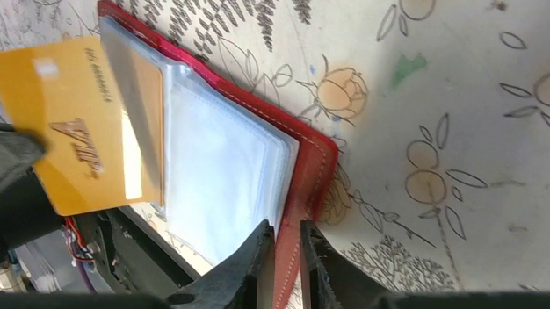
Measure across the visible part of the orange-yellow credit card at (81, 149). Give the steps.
Actual size ~ 8.7 cm
Opposite edges: (68, 40), (89, 211)
Size in the image = sqrt((89 - 68)**2 + (211 - 40)**2) = 172 px
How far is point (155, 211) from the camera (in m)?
0.255
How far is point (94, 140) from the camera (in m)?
0.189
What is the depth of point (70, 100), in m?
0.178
